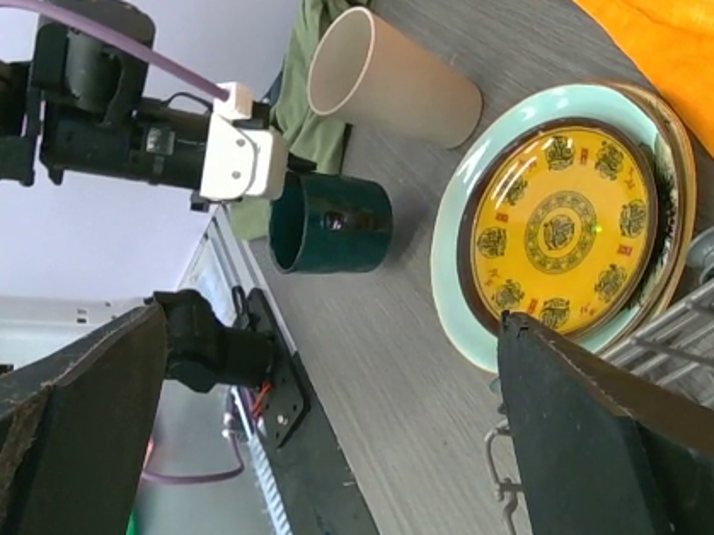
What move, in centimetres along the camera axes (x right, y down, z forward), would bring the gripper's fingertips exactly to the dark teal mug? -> (-0.4, -3.2, 38.3)
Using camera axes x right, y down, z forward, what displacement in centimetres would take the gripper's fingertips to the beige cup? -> (2.8, -13.6, 33.7)
